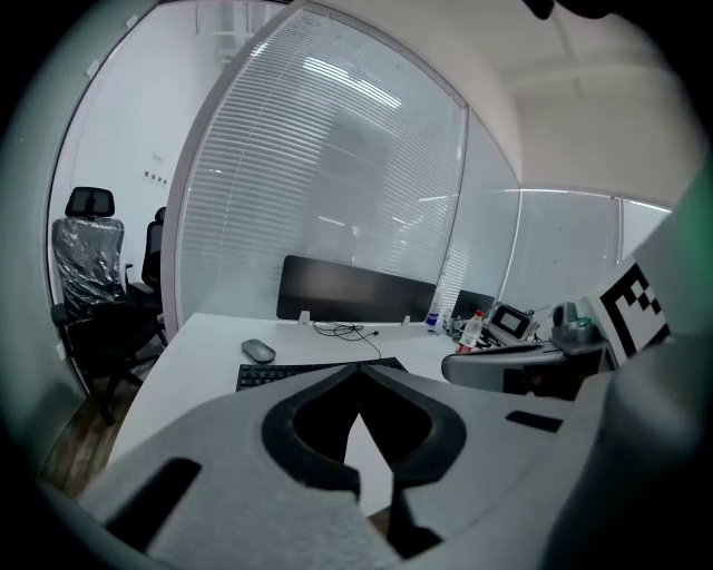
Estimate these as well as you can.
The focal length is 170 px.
Does this frame include the mouse? Return a boolean.
True

How far away does pixel (429, 295) sit from the point where this was shot?
35.8 inches

